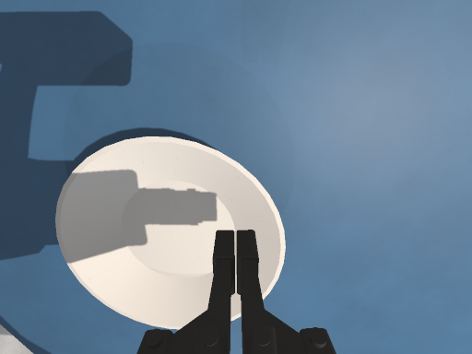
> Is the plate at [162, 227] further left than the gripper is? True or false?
True.
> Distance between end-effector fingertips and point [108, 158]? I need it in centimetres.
9 cm.
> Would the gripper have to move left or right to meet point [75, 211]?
Left.
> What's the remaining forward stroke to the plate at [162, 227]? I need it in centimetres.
4 cm.
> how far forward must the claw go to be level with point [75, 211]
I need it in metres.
0.03 m.
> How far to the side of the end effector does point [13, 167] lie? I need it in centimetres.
Left: 15 cm.
